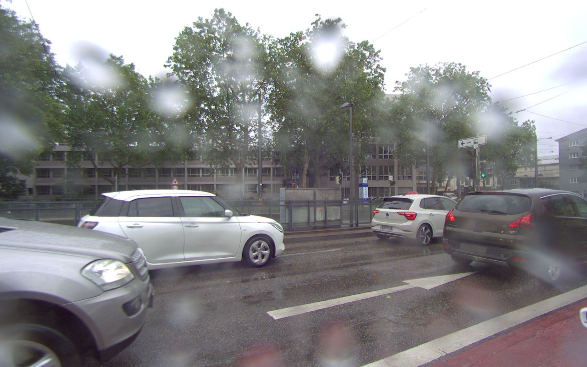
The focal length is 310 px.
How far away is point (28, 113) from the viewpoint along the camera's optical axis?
24.9 meters

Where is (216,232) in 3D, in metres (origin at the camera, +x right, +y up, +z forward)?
(-1.41, -0.86, 5.68)

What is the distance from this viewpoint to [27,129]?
2467 cm

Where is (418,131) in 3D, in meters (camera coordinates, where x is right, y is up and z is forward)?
(18.30, 7.27, 45.22)

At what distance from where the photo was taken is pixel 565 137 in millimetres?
74626

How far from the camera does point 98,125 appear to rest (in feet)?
142

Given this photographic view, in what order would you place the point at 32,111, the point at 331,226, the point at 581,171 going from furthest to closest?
the point at 581,171 → the point at 32,111 → the point at 331,226

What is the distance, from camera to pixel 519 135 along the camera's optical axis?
67.6 metres

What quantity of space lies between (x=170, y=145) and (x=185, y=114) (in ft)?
51.2

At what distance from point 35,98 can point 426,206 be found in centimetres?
3195

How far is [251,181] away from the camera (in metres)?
60.8

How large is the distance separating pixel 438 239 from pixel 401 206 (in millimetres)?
2896

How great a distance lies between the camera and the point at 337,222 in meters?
11.1

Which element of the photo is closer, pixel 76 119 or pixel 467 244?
pixel 467 244

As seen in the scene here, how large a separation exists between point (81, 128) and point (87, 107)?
9.49 feet

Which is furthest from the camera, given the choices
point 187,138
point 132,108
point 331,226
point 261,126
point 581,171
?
point 581,171

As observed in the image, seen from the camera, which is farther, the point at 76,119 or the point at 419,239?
the point at 76,119

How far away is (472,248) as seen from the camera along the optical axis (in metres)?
5.45

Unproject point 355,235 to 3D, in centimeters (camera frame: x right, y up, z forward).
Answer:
(192, -155, 948)

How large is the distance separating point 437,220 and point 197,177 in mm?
58357

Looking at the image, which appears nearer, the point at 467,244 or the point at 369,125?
the point at 467,244

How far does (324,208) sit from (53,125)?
31.6 m

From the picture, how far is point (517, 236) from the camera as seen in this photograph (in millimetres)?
4997
